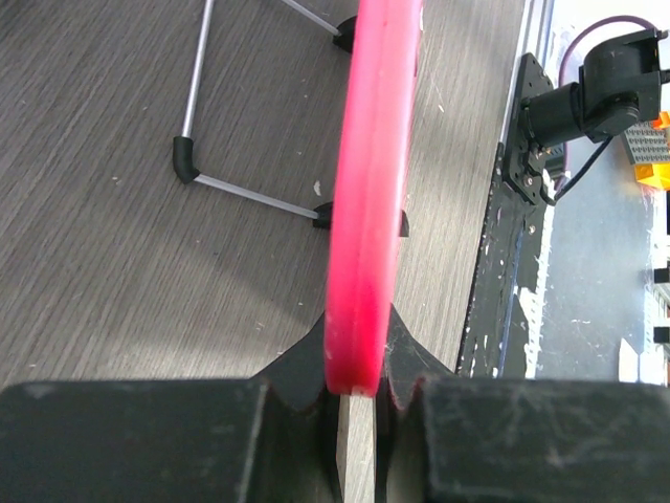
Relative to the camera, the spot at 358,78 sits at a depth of 0.065 m.
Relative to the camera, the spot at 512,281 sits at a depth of 0.474 m.
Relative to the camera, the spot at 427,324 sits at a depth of 0.381 m.
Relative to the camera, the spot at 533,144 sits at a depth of 0.520 m.
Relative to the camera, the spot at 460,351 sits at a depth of 0.407 m.
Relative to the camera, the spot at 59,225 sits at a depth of 0.224 m.
